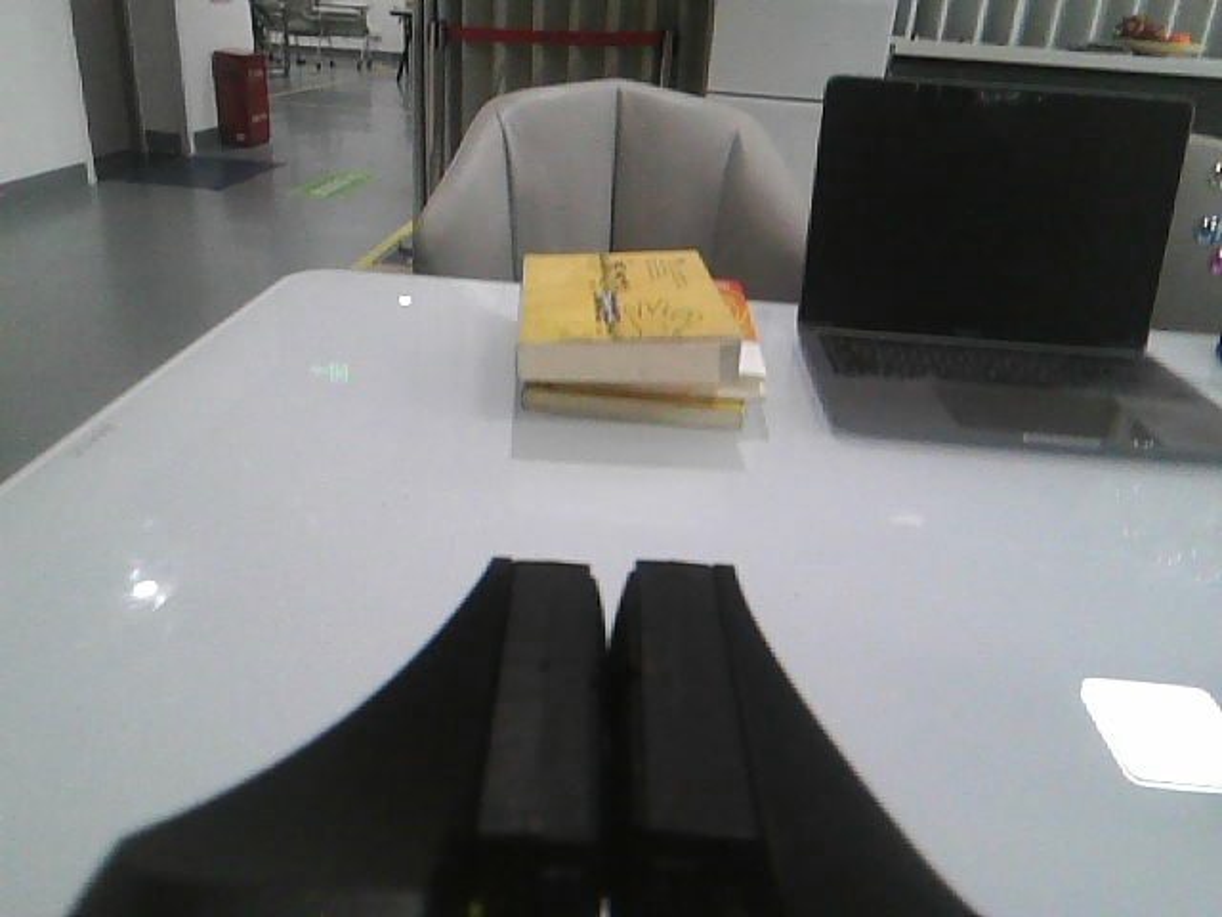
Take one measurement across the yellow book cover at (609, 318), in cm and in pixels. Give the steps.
Physical size ≈ 14.8 cm
Edge pixels: (520, 318), (736, 318)
Size in pixels = 736 - 520 = 216 px
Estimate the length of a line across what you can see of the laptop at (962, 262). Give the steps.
Physical size ≈ 29.2 cm
Edge pixels: (809, 251), (1157, 277)
Size in pixels = sqrt((1157 - 809)^2 + (277 - 251)^2) = 349 px
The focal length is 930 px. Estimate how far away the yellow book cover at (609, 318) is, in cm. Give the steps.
Distance from the camera = focal length * physical size / size in pixels = 930 * 14.8 / 216 = 63.7 cm
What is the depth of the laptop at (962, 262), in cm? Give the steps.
Distance from the camera = focal length * physical size / size in pixels = 930 * 29.2 / 349 = 77.8 cm
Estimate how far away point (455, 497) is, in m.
0.531
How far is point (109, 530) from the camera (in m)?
0.481
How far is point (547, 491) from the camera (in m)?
0.542
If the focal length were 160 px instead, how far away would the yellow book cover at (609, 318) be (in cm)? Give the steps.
Distance from the camera = focal length * physical size / size in pixels = 160 * 14.8 / 216 = 11.0 cm
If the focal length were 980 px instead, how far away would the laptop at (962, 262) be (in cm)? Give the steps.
Distance from the camera = focal length * physical size / size in pixels = 980 * 29.2 / 349 = 82.0 cm
